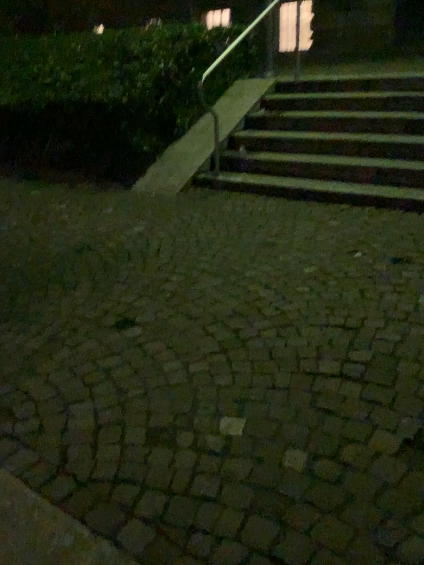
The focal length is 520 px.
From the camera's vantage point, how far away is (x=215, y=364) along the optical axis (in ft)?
7.28

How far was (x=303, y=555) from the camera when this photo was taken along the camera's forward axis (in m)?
1.34

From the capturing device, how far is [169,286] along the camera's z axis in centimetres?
297

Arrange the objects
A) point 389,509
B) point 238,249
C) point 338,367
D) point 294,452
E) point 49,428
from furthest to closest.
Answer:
point 238,249, point 338,367, point 49,428, point 294,452, point 389,509

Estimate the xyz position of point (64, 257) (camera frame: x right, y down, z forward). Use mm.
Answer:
(-1025, -176, 3588)

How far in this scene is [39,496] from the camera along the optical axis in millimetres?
1555

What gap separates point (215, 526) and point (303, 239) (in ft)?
7.88

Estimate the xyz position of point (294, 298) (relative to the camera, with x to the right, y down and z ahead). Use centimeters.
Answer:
(44, 9, 275)

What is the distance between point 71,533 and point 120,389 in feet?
2.31

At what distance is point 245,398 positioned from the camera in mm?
1980

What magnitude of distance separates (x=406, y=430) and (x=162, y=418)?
853 mm

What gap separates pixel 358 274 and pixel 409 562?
72.9 inches

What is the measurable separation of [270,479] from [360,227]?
2435 mm

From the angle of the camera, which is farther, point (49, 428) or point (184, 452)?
point (49, 428)

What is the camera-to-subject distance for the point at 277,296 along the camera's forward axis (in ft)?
9.19

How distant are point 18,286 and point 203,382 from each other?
5.21 feet

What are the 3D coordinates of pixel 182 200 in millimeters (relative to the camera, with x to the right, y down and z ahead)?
(-275, -744, 4720)

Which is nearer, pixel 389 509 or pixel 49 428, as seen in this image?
pixel 389 509

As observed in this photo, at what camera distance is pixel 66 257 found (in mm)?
3588

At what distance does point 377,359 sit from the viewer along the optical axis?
218 centimetres

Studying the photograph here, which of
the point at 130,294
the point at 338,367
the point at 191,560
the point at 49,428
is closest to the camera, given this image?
the point at 191,560

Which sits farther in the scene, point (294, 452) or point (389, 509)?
point (294, 452)

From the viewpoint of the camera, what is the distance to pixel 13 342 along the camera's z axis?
2491 millimetres
